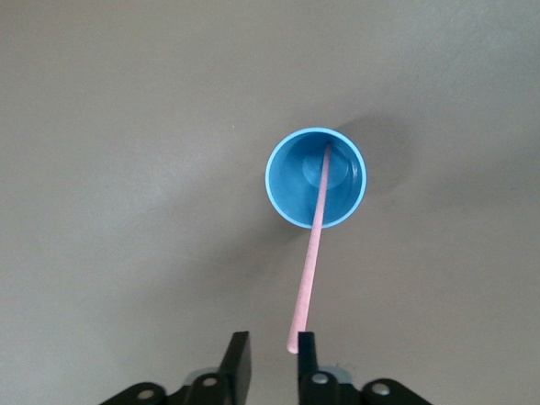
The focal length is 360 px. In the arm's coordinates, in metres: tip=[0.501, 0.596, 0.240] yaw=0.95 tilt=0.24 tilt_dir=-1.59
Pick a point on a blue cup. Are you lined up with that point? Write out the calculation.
Blue cup: at (295, 164)
Spot straight below the gripper: (327, 221)
Gap right in the image ≈ -0.032 m
Gap up in the image ≈ 0.065 m
Image right, in the arm's axes = (cos(yaw), sin(yaw)) = (cos(0.95), sin(0.95)) = (0.582, 0.813)
Image up, in the arm's axes = (-sin(yaw), cos(yaw)) = (-0.813, 0.582)
Move = gap right × image right + gap up × image up = -0.032 × (0.582, 0.813) + 0.065 × (-0.813, 0.582) = (-0.071, 0.012) m
New position = tip + move = (0.501, 0.596) + (-0.071, 0.012) = (0.430, 0.608) m
Distance to move = √((-0.071)² + 0.012²) = 0.072 m
Lined up (within 0.02 m)? 0.072 ≥ 0.02, so no
